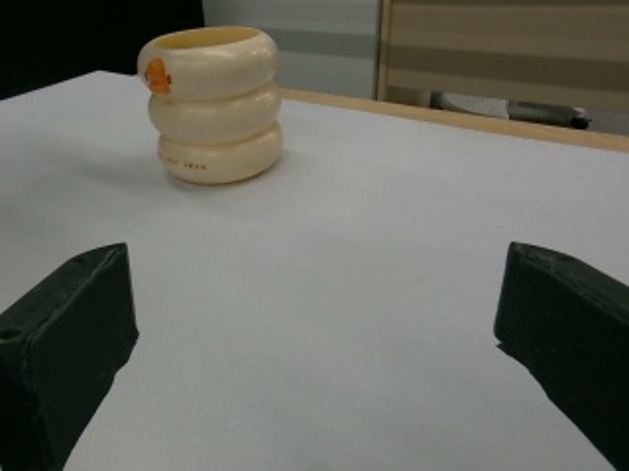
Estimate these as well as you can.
Input: Estimate how far from the lens the point at (201,328) is. I need it in m.
Output: approximately 0.206 meters
Input: Between the cup at (213,104) and the point at (504,79), which is at greater depth?
Output: the point at (504,79)
Input: Camera-to-point at (628,20) range, in m?
Output: approximately 1.119 meters
Input: I want the depth gap: how far behind the point at (521,338) is the point at (4,210), in m?
Output: approximately 0.207 meters
Input: How do the point at (586,138) and the point at (580,185) compare, which is closer to the camera?
Output: the point at (580,185)
